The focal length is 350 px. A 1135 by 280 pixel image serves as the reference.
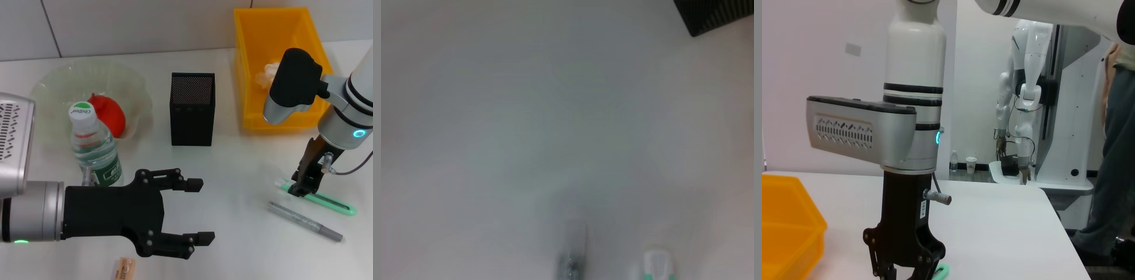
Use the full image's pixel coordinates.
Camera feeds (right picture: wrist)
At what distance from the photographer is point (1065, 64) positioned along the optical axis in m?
1.88

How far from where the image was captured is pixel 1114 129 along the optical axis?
5.057 feet

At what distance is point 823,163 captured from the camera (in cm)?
76.3

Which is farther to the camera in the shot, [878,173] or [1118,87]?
[1118,87]

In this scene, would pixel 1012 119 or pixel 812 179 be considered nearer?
pixel 812 179

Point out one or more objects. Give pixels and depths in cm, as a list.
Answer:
- knife (940, 271): 44.8 cm

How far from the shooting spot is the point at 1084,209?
6.578ft

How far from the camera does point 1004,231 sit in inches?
21.92

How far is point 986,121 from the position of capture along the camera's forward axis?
2.70 metres

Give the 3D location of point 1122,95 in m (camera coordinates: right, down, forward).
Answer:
(0.740, -0.192, 1.494)

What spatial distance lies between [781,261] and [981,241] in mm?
270

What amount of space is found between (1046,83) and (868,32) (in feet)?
4.59

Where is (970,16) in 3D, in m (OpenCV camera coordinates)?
(0.184, -0.881, 2.506)

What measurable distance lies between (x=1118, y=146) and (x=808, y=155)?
1.26 m

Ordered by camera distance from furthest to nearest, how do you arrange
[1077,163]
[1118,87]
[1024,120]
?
[1077,163], [1024,120], [1118,87]

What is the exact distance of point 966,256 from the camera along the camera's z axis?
1.606 ft

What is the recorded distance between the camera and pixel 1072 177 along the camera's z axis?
79.70 inches

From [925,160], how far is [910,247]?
0.08m
